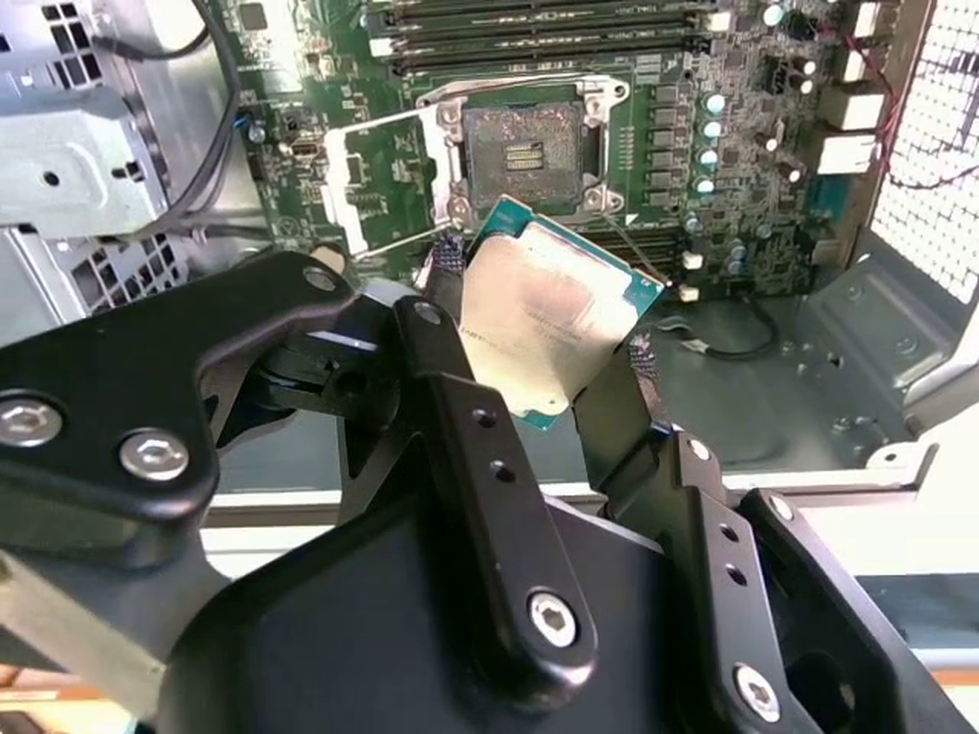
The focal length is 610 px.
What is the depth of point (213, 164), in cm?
27.0
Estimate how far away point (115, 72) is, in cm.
30.0
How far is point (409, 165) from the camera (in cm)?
31.3
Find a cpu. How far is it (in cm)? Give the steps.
Pixel: (557, 300)
Opposite edges: (462, 275), (607, 360)
Size in pixels = √((607 − 462)² + (360 − 275)²) = 168 px
Actual size ≈ 4.2 cm
Distance = focal length × actual size ÷ size in pixels = 610 × 4.2 ÷ 168 = 15.2 cm
